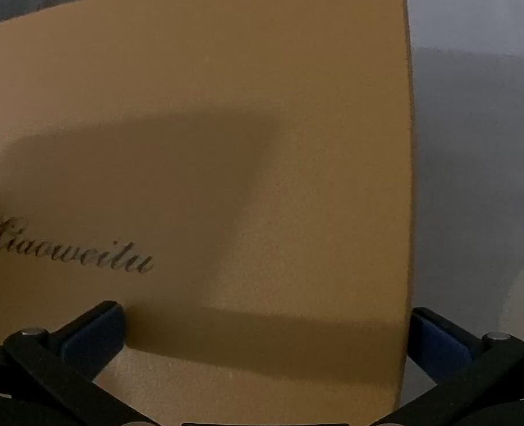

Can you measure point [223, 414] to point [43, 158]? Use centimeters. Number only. 12
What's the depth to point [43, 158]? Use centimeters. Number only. 16
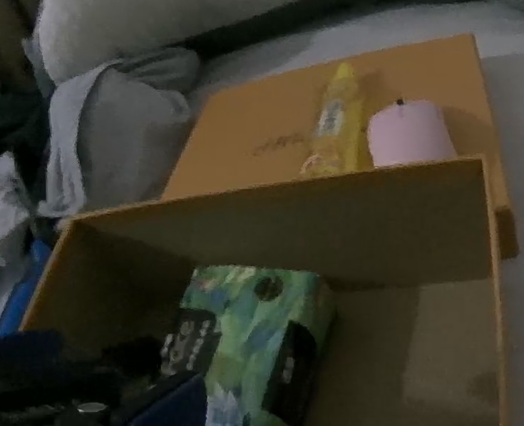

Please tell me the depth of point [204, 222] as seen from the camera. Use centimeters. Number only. 34
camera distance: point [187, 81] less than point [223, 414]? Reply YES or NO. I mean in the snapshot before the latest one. NO
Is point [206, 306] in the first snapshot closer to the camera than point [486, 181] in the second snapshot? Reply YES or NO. YES
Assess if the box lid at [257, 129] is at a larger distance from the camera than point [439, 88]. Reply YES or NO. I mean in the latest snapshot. YES
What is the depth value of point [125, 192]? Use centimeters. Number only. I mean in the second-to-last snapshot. 14
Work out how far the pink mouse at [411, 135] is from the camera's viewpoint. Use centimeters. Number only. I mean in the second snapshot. 34
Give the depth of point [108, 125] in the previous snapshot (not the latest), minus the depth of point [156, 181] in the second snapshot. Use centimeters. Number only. -39
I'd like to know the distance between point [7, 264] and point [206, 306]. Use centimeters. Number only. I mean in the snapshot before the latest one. 9
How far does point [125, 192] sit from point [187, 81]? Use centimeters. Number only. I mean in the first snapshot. 5
